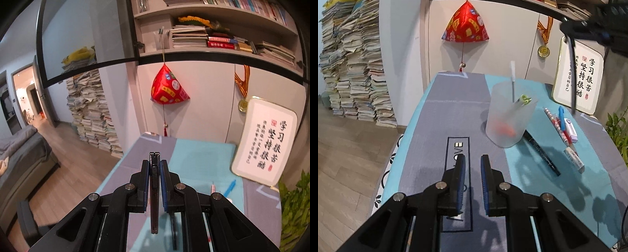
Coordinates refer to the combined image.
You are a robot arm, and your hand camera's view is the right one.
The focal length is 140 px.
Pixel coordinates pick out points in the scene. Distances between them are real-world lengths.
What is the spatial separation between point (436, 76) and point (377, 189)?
677mm

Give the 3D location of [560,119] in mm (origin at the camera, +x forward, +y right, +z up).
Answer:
(309, 224, 16)

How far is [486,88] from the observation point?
40.1cm

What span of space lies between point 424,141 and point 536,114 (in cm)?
27.0

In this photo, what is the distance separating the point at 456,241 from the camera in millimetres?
124

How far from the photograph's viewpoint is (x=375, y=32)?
494 millimetres

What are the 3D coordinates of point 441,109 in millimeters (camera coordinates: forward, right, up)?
(307, -70, 37)

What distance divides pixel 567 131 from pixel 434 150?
0.297m

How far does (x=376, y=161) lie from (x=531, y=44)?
110.4cm

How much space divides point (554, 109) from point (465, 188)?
1.092ft

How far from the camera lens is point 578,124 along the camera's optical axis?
321 millimetres

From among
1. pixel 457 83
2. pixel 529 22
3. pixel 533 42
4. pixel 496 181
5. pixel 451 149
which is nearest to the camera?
pixel 496 181

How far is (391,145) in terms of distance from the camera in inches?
32.46

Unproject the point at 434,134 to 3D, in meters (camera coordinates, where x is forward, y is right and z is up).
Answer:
(0.249, -0.071, -0.016)

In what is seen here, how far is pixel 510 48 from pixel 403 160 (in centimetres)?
64.7

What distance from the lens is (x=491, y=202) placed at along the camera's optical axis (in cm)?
6.9

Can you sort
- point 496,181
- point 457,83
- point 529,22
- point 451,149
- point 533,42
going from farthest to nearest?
point 533,42, point 529,22, point 457,83, point 451,149, point 496,181

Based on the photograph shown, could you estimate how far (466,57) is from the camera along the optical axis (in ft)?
2.059

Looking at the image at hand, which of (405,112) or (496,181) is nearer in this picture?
(496,181)

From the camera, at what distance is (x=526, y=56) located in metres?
0.604

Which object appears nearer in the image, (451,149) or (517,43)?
(451,149)

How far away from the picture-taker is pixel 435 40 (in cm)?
56.2

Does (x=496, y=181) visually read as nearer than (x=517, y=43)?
Yes
